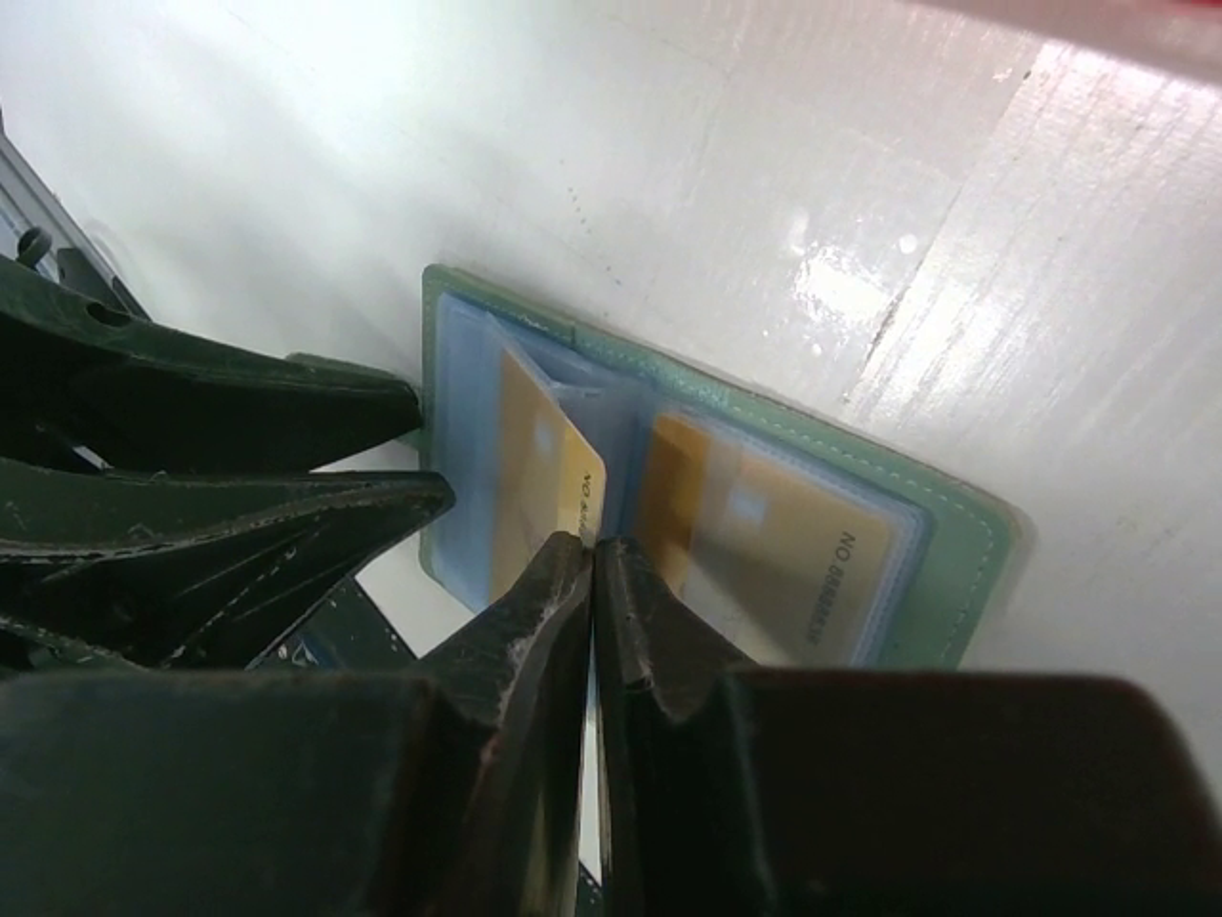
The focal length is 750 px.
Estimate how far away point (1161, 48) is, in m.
0.10
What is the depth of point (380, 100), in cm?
21.0
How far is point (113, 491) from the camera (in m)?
0.15
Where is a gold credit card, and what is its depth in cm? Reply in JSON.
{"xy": [774, 554], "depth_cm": 15.4}
